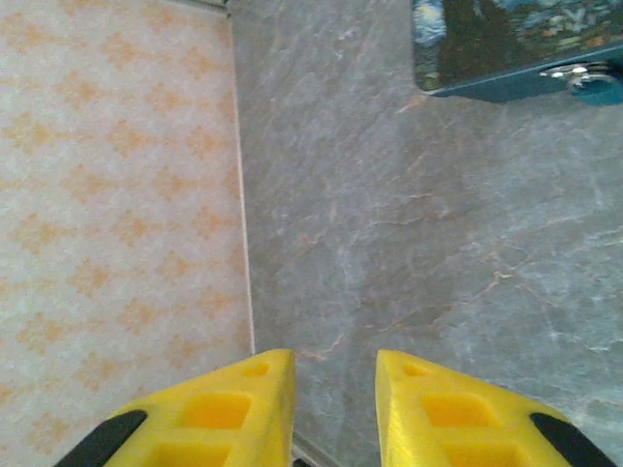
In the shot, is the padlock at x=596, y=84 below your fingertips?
no

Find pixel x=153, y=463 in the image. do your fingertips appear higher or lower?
higher

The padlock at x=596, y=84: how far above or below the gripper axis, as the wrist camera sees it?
4.2 cm up

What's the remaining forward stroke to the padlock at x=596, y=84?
~15.4 cm

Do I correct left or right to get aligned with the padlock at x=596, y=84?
right

